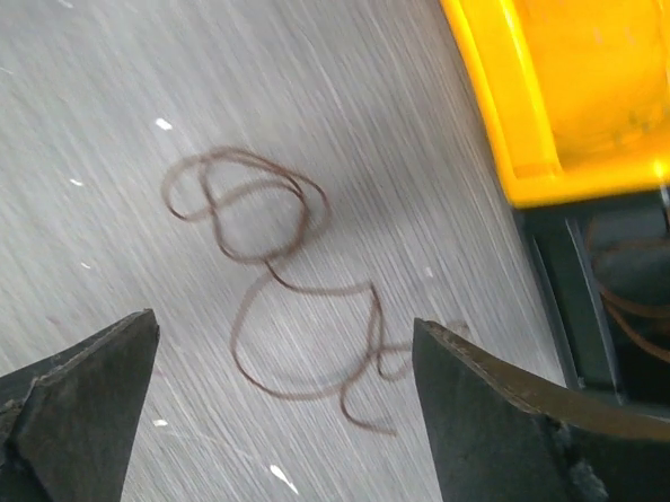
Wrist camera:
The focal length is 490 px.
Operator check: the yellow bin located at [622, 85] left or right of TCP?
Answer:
Right
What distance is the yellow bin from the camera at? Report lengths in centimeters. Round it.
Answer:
Approximately 26cm
